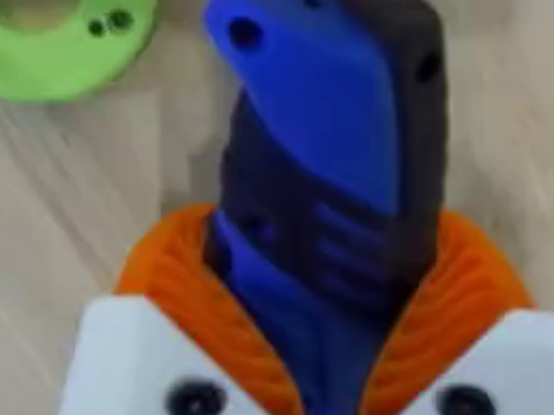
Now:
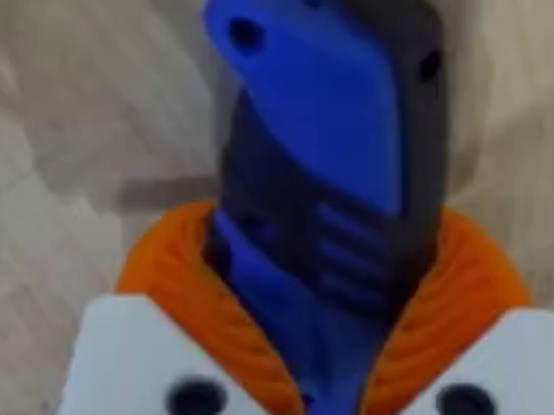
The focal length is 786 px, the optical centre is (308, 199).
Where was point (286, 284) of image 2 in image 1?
moved
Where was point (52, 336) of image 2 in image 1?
hidden
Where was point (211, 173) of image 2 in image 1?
hidden
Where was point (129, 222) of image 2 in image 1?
hidden
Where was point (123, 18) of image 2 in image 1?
hidden
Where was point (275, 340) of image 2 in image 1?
moved
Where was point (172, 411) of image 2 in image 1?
on the gripper
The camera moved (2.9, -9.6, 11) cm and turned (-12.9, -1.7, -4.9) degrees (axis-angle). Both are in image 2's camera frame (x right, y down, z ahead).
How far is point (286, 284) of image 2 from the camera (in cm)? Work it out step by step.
Match in image 1: it moved, so can't triangulate
Estimated depth ≈ 17.0 cm
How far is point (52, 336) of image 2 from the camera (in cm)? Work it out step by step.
Match in image 1: hidden, so can't triangulate
Estimated depth ≈ 21.3 cm
